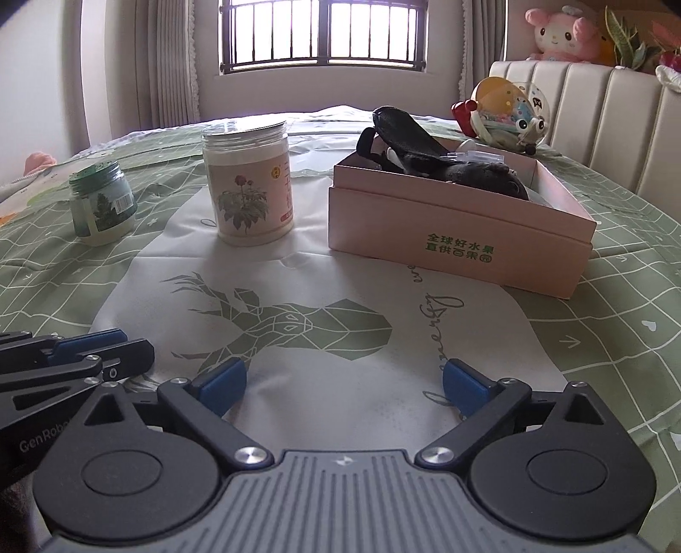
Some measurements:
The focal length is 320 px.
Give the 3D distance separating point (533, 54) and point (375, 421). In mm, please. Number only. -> 1646
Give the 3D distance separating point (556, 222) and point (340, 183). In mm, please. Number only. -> 151
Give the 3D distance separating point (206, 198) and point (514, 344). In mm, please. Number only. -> 354
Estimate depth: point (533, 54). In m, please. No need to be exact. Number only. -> 0.97
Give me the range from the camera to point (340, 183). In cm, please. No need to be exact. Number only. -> 21
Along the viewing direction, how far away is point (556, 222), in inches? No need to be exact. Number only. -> 7
